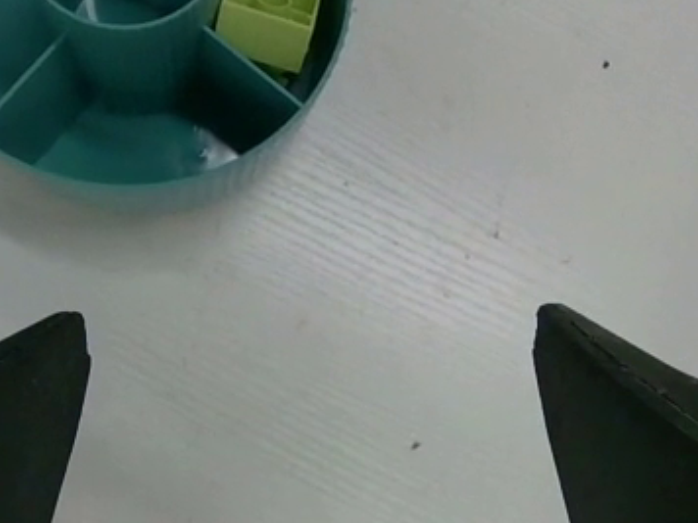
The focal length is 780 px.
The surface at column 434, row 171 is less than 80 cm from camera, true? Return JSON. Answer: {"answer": true}
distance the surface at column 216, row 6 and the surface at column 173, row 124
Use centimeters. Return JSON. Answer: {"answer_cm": 7.2}
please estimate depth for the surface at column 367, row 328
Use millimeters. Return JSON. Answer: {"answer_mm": 348}
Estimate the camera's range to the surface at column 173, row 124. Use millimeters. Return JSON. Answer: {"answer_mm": 316}
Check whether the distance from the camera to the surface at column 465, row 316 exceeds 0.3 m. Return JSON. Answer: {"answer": true}
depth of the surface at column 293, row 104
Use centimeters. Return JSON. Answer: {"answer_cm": 25.4}
